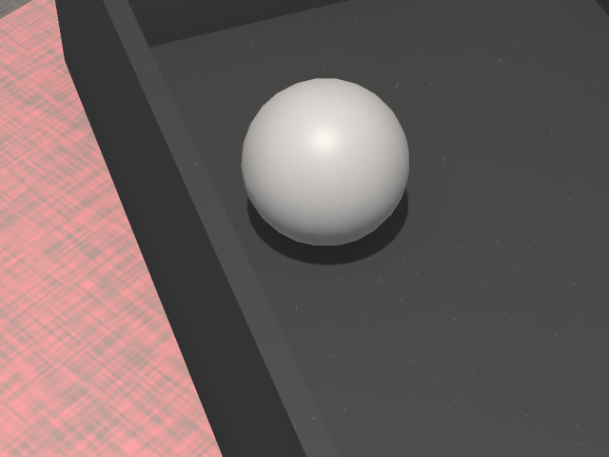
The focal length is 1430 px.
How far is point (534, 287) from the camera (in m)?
0.568
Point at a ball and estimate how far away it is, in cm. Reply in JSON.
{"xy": [325, 162], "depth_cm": 53.6}
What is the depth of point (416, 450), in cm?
51.5
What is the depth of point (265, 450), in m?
0.429
